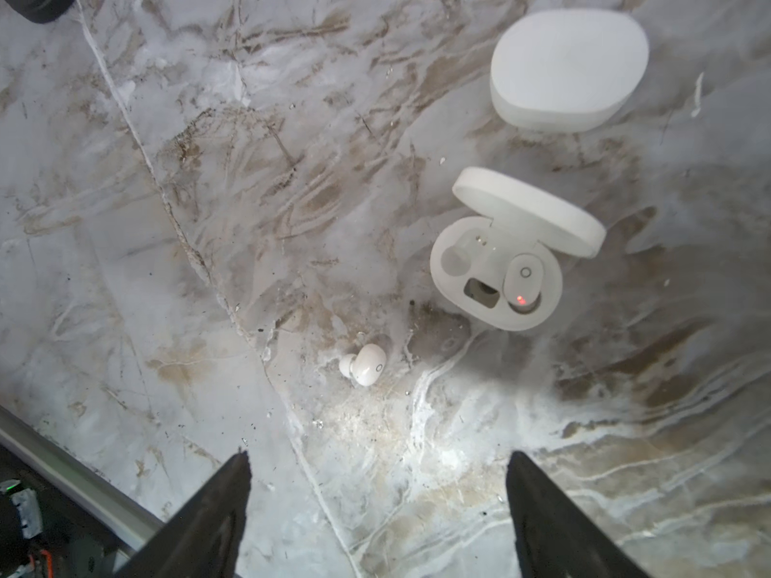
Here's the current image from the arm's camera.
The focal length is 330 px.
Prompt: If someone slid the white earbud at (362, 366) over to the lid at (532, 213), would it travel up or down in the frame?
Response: up

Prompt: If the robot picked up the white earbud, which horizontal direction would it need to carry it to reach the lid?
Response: right

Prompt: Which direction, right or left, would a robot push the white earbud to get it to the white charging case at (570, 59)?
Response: right

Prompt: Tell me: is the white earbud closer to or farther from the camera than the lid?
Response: farther

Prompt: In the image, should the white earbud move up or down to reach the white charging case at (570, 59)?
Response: up

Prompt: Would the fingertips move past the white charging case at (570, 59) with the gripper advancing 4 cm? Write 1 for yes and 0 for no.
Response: 0

